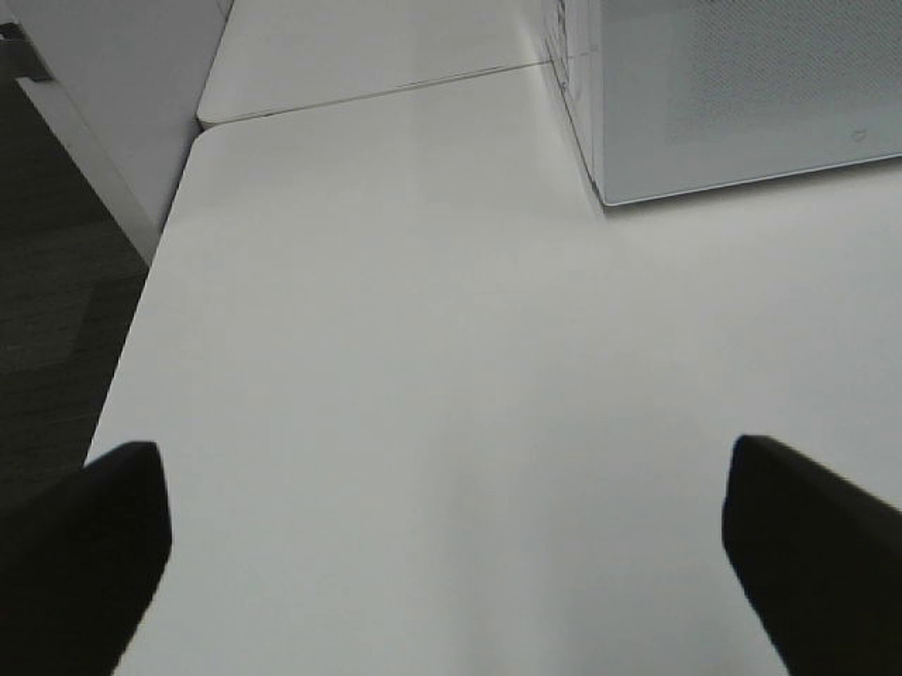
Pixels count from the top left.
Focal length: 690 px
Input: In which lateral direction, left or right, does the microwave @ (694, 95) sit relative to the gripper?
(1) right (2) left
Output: (1) right
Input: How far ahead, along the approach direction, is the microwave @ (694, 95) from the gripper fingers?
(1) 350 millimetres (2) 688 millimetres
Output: (1) 350 millimetres
